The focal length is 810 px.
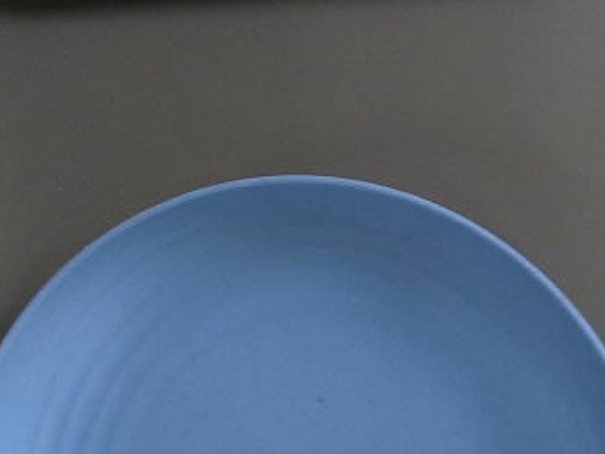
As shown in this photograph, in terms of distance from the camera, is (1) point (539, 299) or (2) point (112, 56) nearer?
(1) point (539, 299)

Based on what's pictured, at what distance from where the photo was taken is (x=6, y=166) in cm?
31.3

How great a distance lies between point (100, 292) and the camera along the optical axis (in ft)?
0.90

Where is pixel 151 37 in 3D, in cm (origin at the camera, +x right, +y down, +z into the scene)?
(-5.5, -7.0, 30.5)

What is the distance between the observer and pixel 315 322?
0.911 feet

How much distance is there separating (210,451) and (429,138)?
131mm

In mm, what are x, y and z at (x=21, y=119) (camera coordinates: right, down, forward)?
(-103, -40, 313)

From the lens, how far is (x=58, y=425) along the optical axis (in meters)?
0.28

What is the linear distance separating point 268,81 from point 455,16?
71 mm

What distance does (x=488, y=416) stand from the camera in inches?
10.33

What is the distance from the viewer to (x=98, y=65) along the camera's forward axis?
0.31 metres

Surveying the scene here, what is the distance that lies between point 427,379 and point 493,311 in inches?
1.33

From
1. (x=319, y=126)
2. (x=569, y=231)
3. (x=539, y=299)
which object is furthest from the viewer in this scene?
(x=319, y=126)

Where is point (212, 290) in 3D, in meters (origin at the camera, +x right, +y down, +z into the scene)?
(-0.030, 0.022, 0.281)

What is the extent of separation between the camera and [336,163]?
0.29m

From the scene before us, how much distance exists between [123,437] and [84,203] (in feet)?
0.28

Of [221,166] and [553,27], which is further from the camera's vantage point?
[221,166]

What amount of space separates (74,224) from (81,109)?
42 mm

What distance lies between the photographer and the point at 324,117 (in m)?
0.29

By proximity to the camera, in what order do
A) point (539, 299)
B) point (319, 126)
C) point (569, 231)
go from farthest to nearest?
point (319, 126)
point (569, 231)
point (539, 299)

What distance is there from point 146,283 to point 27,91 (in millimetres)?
93

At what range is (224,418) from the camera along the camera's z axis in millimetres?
282
